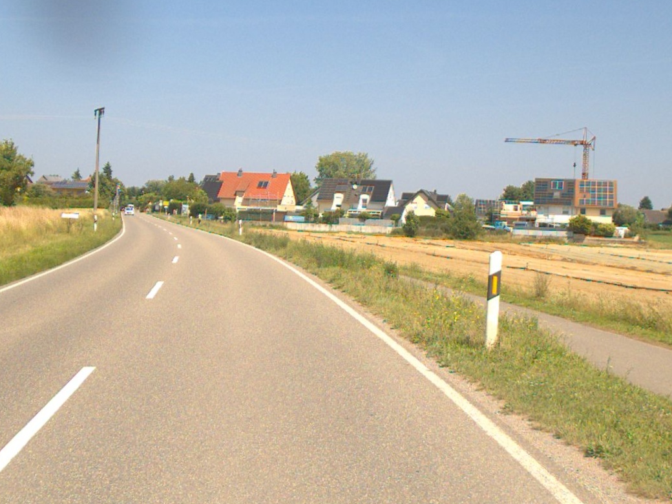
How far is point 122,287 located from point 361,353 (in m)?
10.4

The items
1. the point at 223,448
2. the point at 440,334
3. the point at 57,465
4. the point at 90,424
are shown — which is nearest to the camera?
the point at 57,465

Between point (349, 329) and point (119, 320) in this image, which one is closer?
point (349, 329)

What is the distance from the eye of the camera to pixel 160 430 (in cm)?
736

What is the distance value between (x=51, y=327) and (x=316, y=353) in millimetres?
4129

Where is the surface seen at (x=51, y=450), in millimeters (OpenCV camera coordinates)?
(-1820, 1212, 6622)

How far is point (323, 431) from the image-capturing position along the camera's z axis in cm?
736

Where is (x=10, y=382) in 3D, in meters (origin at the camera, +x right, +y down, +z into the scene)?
(-2.89, 1.10, 9.13)

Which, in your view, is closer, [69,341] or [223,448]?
[223,448]

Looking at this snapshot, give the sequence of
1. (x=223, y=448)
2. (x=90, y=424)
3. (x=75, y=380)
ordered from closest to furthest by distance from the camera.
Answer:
(x=223, y=448), (x=90, y=424), (x=75, y=380)

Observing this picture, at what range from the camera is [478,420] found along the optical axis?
7.84 m

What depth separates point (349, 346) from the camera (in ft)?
39.3

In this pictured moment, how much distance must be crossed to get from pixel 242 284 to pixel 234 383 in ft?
40.6

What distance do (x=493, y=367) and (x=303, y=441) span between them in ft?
11.4

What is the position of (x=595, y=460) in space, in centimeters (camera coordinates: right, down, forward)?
(161, 123, 669)

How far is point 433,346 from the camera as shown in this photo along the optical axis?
11.7 meters

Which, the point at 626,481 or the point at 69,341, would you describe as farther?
the point at 69,341

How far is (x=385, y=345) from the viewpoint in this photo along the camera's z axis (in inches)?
470

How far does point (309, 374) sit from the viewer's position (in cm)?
981

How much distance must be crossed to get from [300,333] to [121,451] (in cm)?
639

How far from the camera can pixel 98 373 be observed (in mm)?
9809

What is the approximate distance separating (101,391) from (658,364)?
802cm

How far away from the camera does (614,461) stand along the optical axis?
21.6 ft
